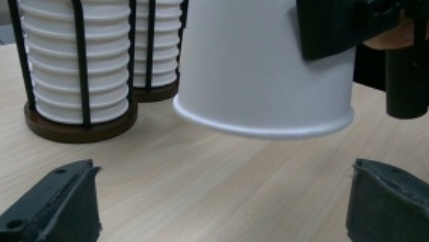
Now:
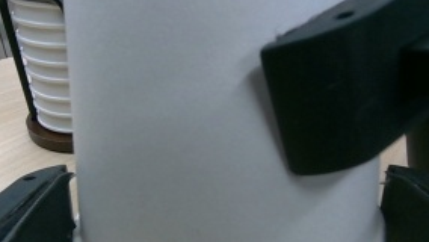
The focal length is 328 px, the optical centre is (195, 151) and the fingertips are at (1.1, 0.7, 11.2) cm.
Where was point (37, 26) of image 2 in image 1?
[43, 15]
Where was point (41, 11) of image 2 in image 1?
[49, 0]
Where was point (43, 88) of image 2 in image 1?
[44, 77]
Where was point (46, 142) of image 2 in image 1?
[43, 131]
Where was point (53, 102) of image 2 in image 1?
[53, 91]
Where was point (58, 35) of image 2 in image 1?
[64, 26]
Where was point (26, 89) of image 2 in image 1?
[26, 77]
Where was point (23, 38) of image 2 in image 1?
[28, 26]
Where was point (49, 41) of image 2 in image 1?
[55, 31]
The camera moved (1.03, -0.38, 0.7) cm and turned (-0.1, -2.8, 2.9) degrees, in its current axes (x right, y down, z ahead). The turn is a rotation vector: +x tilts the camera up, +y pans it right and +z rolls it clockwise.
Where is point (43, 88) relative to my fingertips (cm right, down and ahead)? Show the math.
In image 1: (44, 77)
Lens distortion: small
With the camera's turn undone = (44, 77) rotated by (0.1, 2.8, -2.9) degrees = (60, 85)
Shift in x = 60 - 43 = 17 px
Pixels from centre = 60 - 195 = -135 px
Depth = (focal length * move right - pixels from centre * move ahead) / shift = (328 * 1.03 - (-135) * 0.7) / 17 = (337.84 - (-94.5)) / 17 = 432.34 / 17 = 25.4 cm
Right of the camera = (x - centre x) * depth / focal length = (43 - 195) * 25.4 / 328 = -11.8 cm
Down from the camera = (y - centre y) * depth / focal length = (88 - 151) * 25.4 / 328 = -4.9 cm
Offset = (right, down, depth) - fingertips = (-11.8, -4.9, 25.4) - (1.1, 0.7, 11.2) = (-12.9, -5.6, 14.2) cm
Between the fingers? no
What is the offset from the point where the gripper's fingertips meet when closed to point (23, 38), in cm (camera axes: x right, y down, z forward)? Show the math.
In image 1: (28, 26)
Lens distortion: small
With the camera's turn undone = (28, 26) rotated by (0.1, 2.8, -2.9) degrees = (42, 36)
Shift in x = 42 - 23 = 19 px
Pixels from centre = 42 - 195 = -153 px
Depth = (focal length * move right - pixels from centre * move ahead) / shift = (328 * 1.03 - (-153) * 0.7) / 19 = (337.84 - (-107.1)) / 19 = 444.94 / 19 = 23.4 cm
Right of the camera ≈ -12.4 cm
Down from the camera ≈ -8.2 cm
Offset = (right, down, depth) - fingertips = (-12.4, -8.2, 23.4) - (1.1, 0.7, 11.2) = (-13.5, -8.9, 12.2) cm
Between the fingers? no
